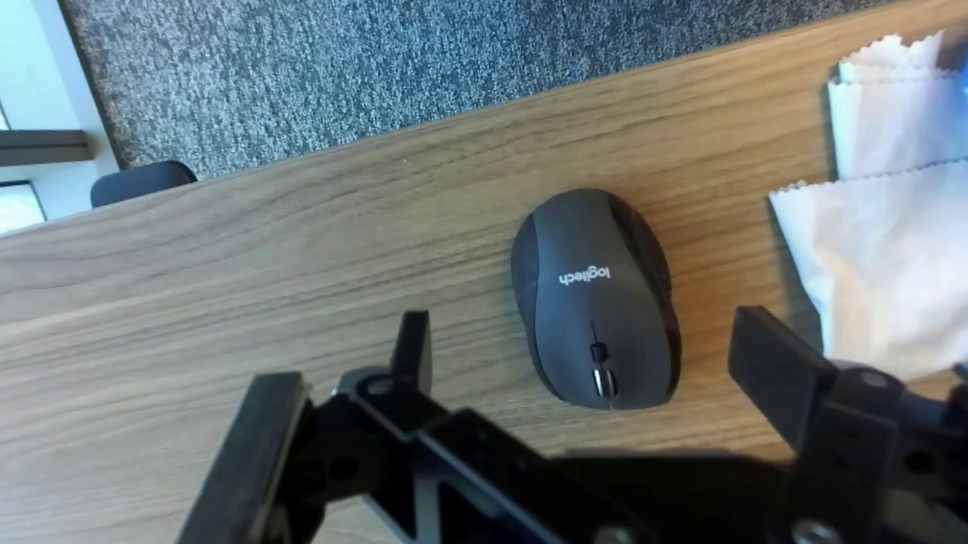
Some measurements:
Judging from the image, the mouse at (582, 302) is about 0.099 m long.
The breadth of the mouse at (582, 302) is about 0.062 m.
The depth of the white cloth at (900, 264) is 0.225 m.
The distance from the camera to the mouse at (582, 302) is 0.223 m.
